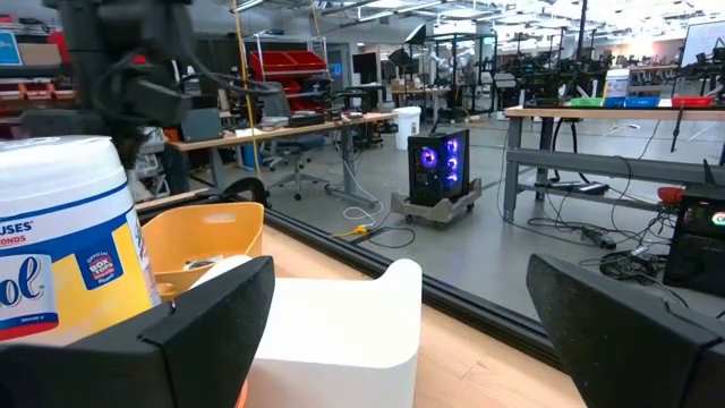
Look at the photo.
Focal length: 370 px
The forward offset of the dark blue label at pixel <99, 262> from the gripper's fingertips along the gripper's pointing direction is 2 in.
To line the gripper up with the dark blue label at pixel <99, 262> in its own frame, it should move 5 in left and 1 in down.
